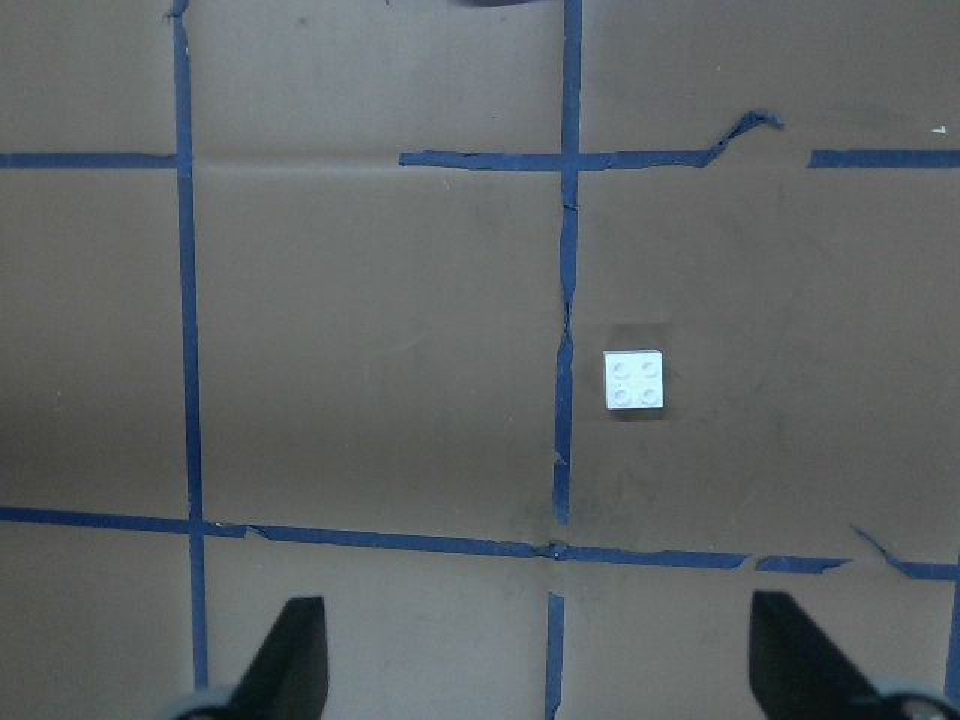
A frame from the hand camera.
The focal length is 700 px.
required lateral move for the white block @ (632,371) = right
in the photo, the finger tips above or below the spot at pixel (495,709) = above
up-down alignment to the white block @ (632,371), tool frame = up 2.5 centimeters
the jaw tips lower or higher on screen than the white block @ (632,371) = lower
